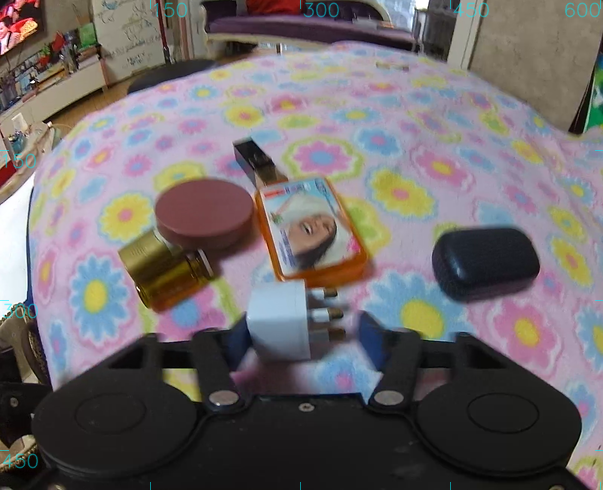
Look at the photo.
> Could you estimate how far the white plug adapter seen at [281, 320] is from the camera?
The camera is separated from the white plug adapter seen at [281, 320] by 11.3 cm.
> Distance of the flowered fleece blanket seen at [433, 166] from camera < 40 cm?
Yes.
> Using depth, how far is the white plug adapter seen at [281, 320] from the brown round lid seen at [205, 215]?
The Euclidean distance from the white plug adapter seen at [281, 320] to the brown round lid seen at [205, 215] measures 10.5 cm.
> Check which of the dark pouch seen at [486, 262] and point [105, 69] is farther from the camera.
Of the dark pouch seen at [486, 262] and point [105, 69], the more remote from the camera is point [105, 69].
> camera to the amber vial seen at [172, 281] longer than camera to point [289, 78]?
No.
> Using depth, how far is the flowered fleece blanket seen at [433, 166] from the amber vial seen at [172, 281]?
A straight line from the flowered fleece blanket seen at [433, 166] to the amber vial seen at [172, 281] would be 25.8 cm long.
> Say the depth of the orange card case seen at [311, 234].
The range from the camera to the orange card case seen at [311, 234] is 17.6 cm.
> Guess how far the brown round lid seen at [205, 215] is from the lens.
The distance from the camera to the brown round lid seen at [205, 215] comes out to 18.3 cm.
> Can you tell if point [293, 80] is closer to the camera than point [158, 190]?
No.
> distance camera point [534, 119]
In this image, the depth of point [534, 119] is roughly 36.5 cm.
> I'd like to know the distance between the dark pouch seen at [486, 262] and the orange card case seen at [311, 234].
The distance from the dark pouch seen at [486, 262] to the orange card case seen at [311, 234] is 11.5 cm.
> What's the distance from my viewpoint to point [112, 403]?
Point [112, 403] has a depth from the camera of 4.5 cm.
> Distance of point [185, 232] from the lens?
Point [185, 232] has a depth from the camera of 16.8 cm.
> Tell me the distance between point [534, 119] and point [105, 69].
The segment joining point [534, 119] and point [105, 69] has a length of 272.9 cm.
